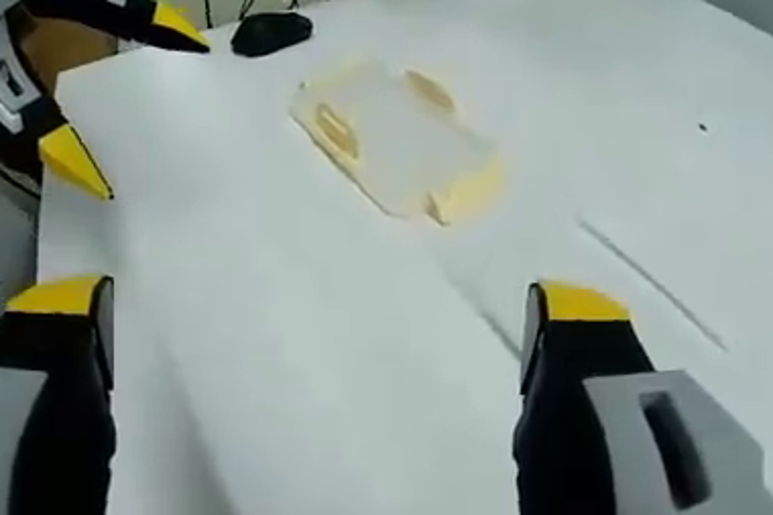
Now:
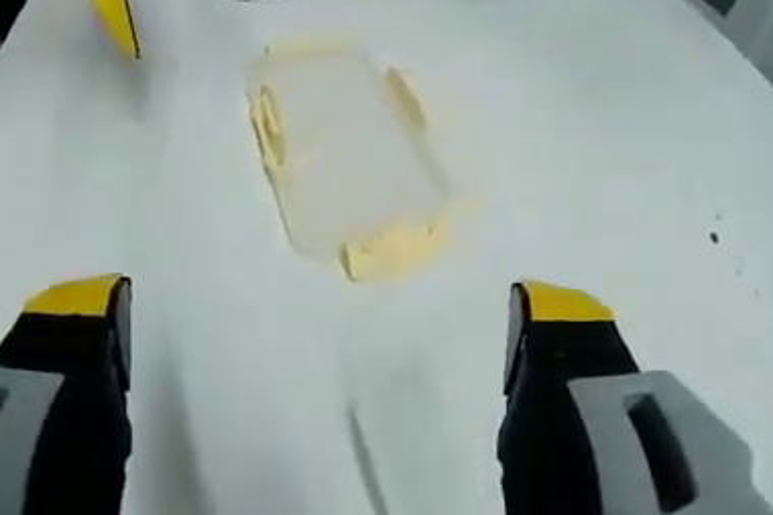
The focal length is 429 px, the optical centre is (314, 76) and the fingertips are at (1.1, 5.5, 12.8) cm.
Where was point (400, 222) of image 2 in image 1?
[458, 178]
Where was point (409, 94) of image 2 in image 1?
[433, 87]
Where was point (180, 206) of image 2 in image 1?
[281, 213]
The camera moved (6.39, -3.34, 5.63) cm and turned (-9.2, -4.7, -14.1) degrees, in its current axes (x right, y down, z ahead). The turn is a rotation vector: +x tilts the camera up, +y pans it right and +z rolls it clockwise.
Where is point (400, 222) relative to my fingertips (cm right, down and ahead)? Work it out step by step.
Match in image 1: (458, 178)
Lens distortion: small
Without the rotation = (458, 178) rotated by (9.2, 4.7, 14.1) degrees = (472, 146)
Disparity in y = 146 - 222 = -76 px
Pixels from centre = 146 - 76 = 70 px
Depth = (focal length × move down - pixels from centre × move ahead) / disparity = (429 × (-3.34) - 70 × 5.63) / (-76) = (-1432.86 - 394.1) / (-76) = -1826.96 / (-76) = 24.0 cm
Right of the camera ≈ 5.1 cm
Down from the camera ≈ 8.6 cm
From the fingertips = (right, down, depth) - fingertips = (5.1, 8.6, 24.0) - (1.1, 5.5, 12.8) = (4.0, 3.1, 11.2) cm
Would the fingertips close on that exact spot? no
